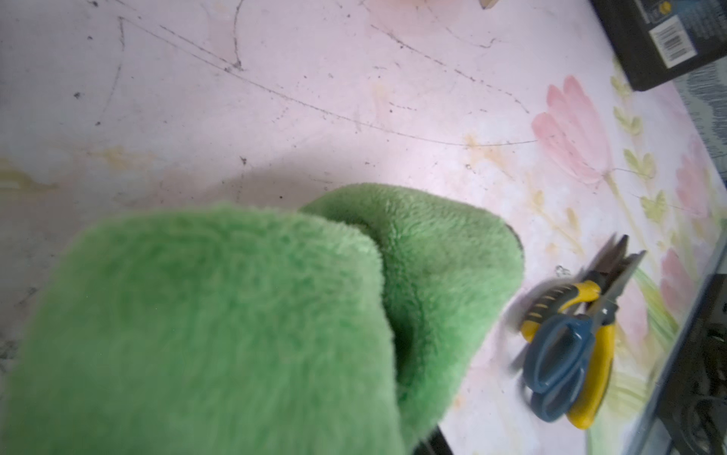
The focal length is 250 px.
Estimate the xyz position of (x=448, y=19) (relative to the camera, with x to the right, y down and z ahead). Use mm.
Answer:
(70, -149, 200)

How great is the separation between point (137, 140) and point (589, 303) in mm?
308

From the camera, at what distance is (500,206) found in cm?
19.0

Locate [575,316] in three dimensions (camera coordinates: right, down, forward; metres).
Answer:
(0.148, 0.060, 0.174)

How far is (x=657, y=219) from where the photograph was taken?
267mm

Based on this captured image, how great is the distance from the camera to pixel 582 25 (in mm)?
274

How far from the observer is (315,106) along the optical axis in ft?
0.49

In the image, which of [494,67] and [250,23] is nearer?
[250,23]

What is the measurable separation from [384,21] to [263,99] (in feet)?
0.34

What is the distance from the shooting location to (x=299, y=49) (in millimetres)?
152

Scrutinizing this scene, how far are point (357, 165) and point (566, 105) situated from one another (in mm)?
226

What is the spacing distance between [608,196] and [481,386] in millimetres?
216

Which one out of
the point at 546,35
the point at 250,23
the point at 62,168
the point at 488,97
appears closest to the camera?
the point at 62,168

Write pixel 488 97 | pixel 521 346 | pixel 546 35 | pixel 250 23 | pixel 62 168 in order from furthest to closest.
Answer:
1. pixel 546 35
2. pixel 488 97
3. pixel 521 346
4. pixel 250 23
5. pixel 62 168

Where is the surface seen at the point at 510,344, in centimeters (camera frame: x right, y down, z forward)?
(10.4, 7.8, 17.5)

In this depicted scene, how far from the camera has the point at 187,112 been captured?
0.13 m

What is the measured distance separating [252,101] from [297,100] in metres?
0.02

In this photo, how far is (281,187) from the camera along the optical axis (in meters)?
0.14

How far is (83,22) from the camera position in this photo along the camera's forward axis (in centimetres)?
11.8

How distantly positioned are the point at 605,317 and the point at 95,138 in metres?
0.33

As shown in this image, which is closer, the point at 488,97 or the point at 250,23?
the point at 250,23

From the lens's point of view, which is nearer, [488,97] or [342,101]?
[342,101]

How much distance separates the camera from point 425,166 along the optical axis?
171mm
